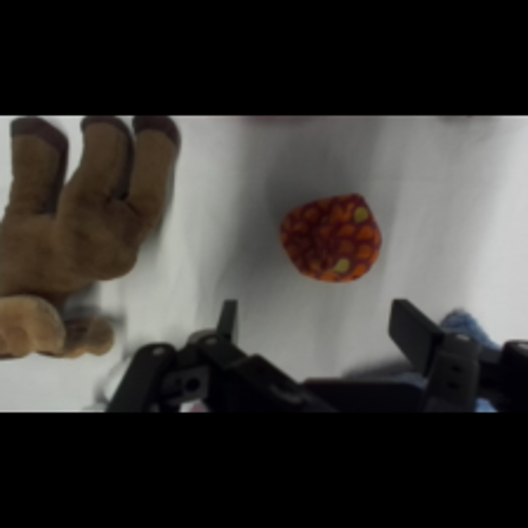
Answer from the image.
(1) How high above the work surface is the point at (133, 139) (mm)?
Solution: 16
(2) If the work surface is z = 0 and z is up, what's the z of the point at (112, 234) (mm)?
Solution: 64
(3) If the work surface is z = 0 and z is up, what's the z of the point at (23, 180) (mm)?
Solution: 32
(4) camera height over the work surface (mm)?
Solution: 249
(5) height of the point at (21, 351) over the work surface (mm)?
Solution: 68
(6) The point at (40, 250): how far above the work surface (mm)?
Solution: 58
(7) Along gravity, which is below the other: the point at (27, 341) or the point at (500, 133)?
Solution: point at (500, 133)
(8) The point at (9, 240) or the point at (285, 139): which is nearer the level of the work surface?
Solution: point at (285, 139)
